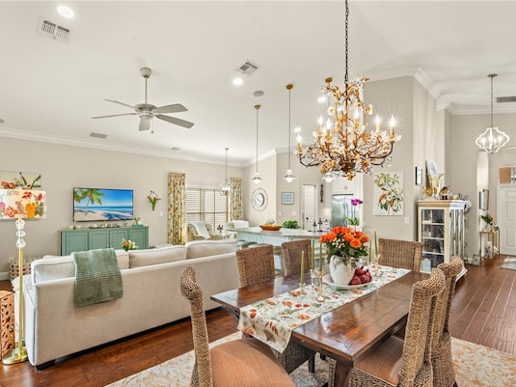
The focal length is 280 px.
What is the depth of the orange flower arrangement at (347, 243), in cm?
209.6
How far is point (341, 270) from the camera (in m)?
2.141
